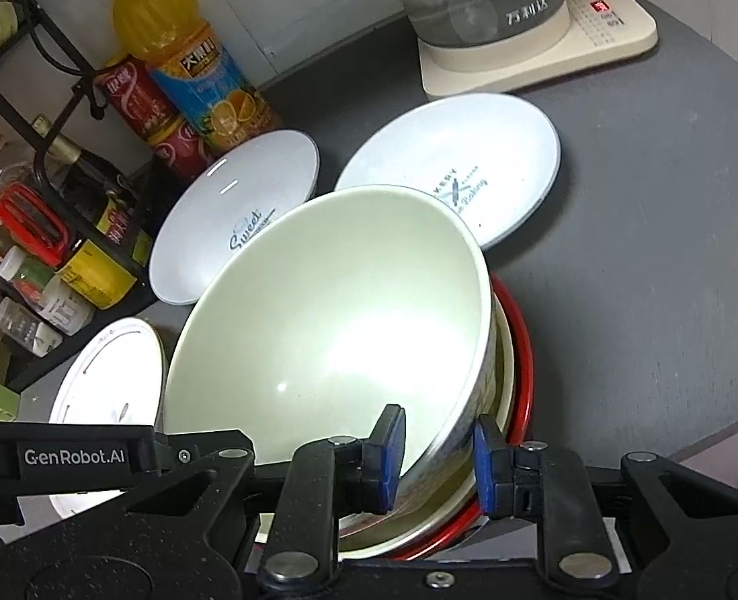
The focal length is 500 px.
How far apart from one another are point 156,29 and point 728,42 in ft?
2.494

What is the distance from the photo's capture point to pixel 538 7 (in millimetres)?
341

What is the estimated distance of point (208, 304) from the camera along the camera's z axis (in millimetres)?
213

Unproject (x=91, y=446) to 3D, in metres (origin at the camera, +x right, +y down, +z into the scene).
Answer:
(-0.077, 0.039, 0.117)

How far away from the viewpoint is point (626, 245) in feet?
0.904

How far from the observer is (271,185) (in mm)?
473

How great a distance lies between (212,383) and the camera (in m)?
0.209

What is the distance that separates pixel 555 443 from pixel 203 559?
221 mm

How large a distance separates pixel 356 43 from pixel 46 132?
0.361 meters

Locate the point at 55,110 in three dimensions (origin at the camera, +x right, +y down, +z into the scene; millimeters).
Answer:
(-403, -232, 507)

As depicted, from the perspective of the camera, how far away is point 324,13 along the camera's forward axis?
19.48 inches

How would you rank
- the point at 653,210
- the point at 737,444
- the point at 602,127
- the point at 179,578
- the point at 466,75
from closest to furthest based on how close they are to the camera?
the point at 179,578, the point at 737,444, the point at 653,210, the point at 602,127, the point at 466,75

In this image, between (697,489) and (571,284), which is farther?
(571,284)

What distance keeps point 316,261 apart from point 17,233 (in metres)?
0.374

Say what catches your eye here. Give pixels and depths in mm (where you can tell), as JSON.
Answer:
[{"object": "pale green bowl", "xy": [325, 327], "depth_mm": 228}, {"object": "white flower plate", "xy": [110, 375], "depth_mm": 449}, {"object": "black wire rack", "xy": [23, 126]}]

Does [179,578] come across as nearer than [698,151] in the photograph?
Yes

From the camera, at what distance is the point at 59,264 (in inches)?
17.29

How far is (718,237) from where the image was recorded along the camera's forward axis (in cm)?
24.5
